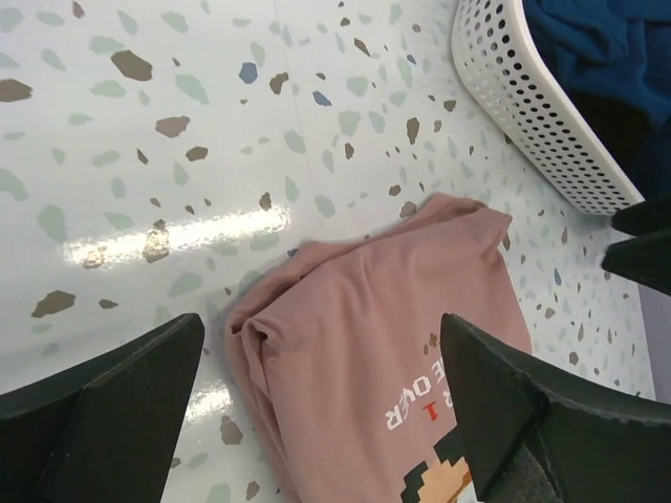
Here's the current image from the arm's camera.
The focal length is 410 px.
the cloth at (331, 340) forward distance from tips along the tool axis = 4.6 cm
